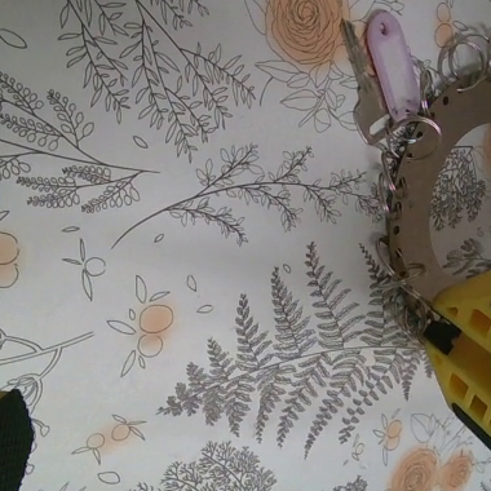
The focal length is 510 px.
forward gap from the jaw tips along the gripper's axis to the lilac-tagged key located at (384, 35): 15.5 centimeters
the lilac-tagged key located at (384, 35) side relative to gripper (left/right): Right
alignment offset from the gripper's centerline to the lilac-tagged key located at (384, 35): Right 4.8 centimeters, then up 5.2 centimeters
